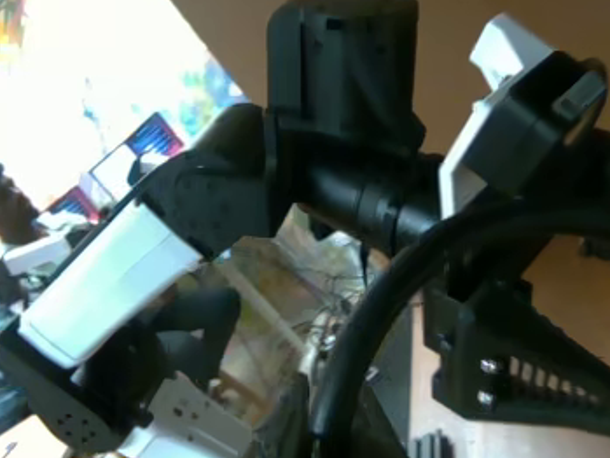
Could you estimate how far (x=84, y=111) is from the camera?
2622 millimetres

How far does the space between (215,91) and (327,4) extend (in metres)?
2.301

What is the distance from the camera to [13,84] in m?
2.617

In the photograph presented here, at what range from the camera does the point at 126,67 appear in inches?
97.79

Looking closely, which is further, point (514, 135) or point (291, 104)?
point (291, 104)

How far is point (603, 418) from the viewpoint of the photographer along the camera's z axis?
0.656 feet

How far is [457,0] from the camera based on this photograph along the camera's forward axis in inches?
30.51

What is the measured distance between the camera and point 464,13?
782mm

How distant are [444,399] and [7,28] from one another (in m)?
2.806

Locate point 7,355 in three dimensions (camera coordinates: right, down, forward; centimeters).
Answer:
(-20.8, 8.8, 41.2)

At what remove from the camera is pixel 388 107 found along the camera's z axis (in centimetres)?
26.2

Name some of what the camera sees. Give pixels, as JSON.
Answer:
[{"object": "cable", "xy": [478, 233]}]

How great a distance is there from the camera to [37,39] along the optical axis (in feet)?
8.176

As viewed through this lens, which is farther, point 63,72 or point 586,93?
point 63,72

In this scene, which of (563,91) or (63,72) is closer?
(563,91)

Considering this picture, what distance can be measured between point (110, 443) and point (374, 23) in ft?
1.179

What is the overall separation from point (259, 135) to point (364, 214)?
7.8 centimetres

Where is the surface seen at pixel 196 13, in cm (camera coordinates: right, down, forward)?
(-16.0, -32.2, 83.3)
